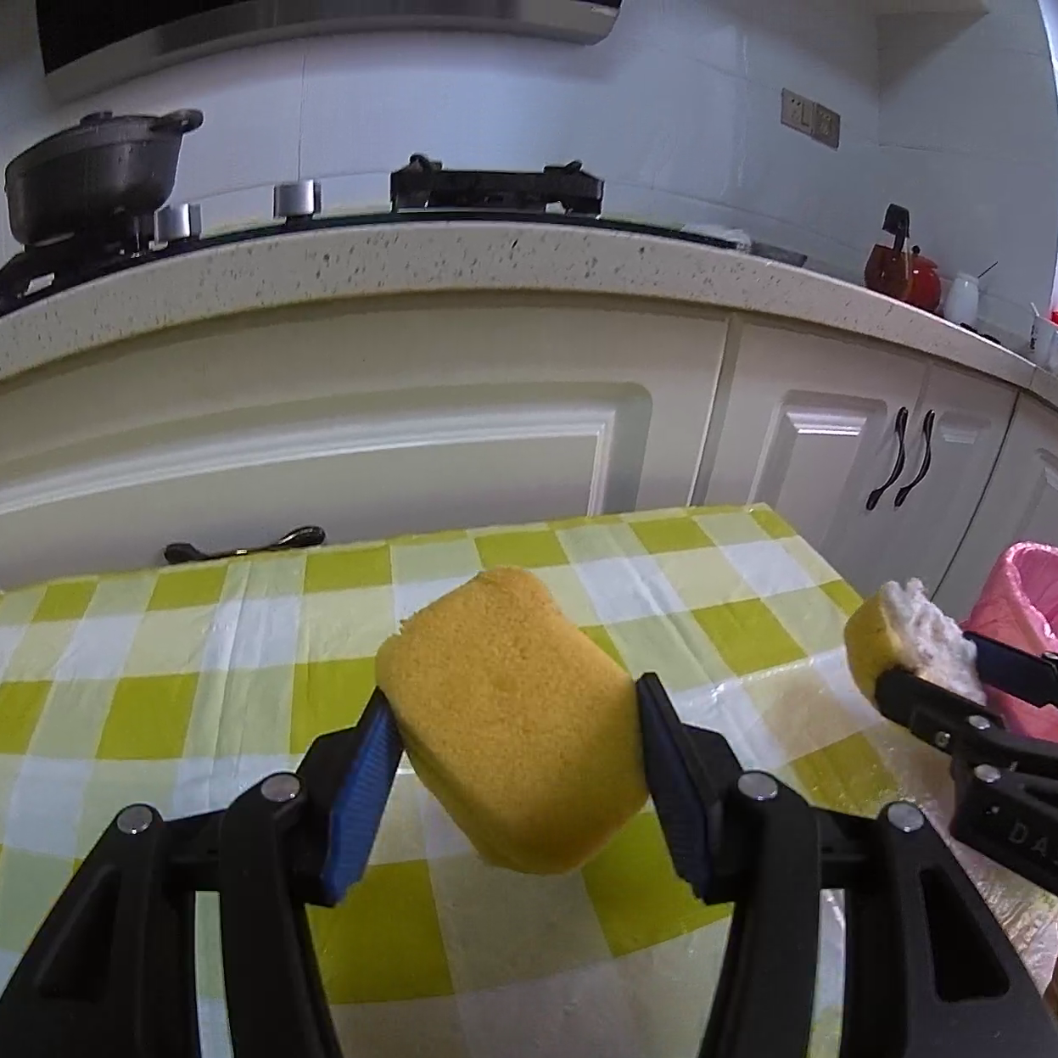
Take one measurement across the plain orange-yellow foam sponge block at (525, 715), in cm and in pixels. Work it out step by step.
Actual span ≈ 5.0 cm
Opposite edges: (432, 792), (604, 652)
Span in the image = √((604 − 432)² + (792 − 652)²) = 222 px
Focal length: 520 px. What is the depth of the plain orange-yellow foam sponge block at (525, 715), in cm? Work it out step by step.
Distance from the camera = focal length × actual span / span in the image = 520 × 5.0 / 222 = 11.7 cm
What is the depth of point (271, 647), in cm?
26.1
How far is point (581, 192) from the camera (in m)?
0.427
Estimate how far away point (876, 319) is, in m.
0.331
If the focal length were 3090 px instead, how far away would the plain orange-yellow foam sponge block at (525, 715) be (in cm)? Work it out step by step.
Distance from the camera = focal length × actual span / span in the image = 3090 × 5.0 / 222 = 69.6 cm
